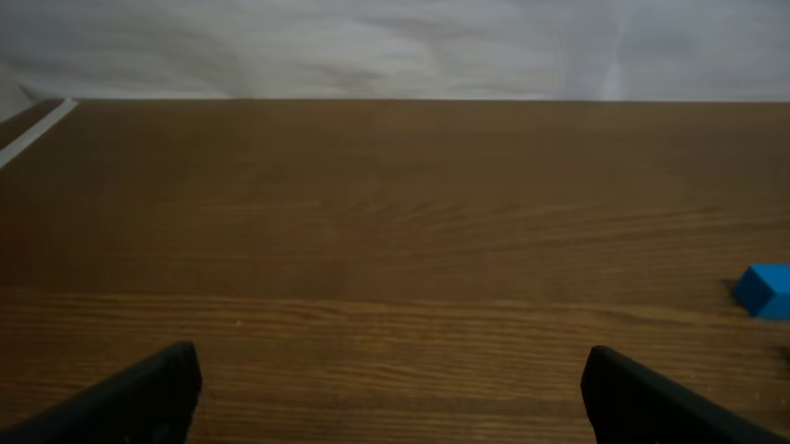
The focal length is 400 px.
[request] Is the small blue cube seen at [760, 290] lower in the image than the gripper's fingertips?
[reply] No.
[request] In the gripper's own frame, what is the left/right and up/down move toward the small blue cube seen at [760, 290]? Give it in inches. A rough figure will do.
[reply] To line the gripper up with the small blue cube seen at [760, 290] in its own frame, it should move 10 inches to the right and 3 inches down.
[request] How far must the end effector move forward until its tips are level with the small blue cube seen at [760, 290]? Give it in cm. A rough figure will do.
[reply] Around 17 centimeters forward.
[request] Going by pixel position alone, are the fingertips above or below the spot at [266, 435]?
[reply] In the photo, the fingertips are above the spot at [266, 435].
